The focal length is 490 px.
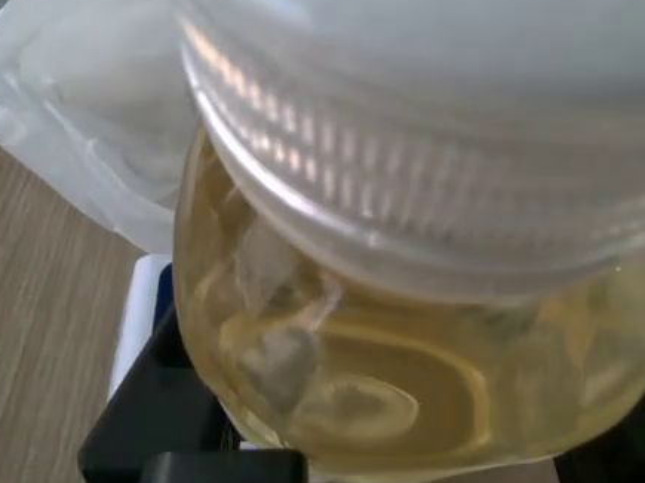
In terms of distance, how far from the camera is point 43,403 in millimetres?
225

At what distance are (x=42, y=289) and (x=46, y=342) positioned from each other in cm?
3.1

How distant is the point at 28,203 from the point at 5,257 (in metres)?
0.040

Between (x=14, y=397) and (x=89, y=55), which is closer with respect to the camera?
(x=14, y=397)

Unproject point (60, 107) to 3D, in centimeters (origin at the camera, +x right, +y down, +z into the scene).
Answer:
(-13.8, -7.1, 26.0)

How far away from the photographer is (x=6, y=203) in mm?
283

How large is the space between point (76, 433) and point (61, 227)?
0.121 m

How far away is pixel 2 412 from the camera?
217 mm

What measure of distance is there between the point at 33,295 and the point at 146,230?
2.56 inches

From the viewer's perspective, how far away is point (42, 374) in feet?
0.763

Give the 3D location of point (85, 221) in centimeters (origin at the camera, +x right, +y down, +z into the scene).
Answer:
(-14.1, -1.2, 29.3)

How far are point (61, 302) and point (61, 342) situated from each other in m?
0.023

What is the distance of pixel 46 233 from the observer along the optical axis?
0.918ft

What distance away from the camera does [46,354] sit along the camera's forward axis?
23.9 cm

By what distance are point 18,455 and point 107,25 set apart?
0.762 ft

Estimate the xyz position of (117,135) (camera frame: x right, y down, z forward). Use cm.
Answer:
(-10.7, -5.6, 25.8)

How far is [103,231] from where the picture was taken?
0.292 meters

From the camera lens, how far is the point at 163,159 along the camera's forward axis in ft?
0.847

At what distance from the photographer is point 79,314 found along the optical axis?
25.7cm
